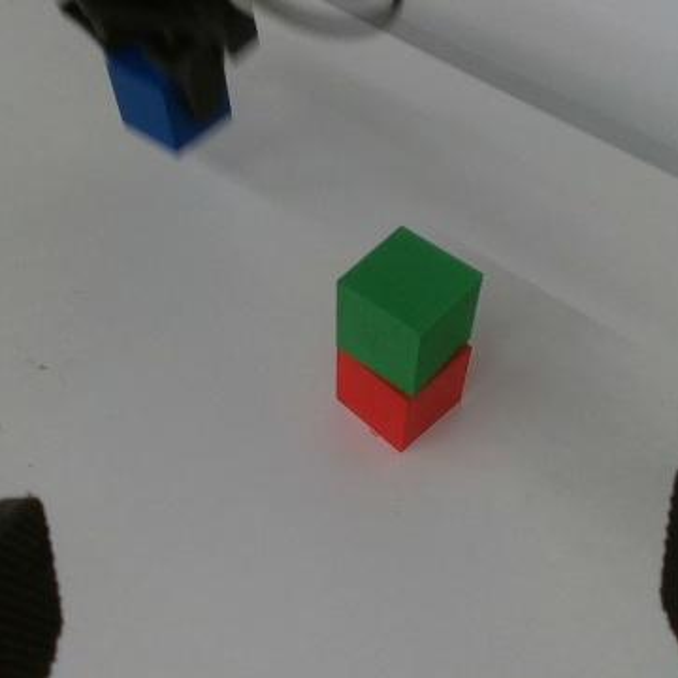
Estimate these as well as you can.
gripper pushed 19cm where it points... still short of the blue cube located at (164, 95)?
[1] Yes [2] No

[1]

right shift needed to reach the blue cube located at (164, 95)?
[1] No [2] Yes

[1]

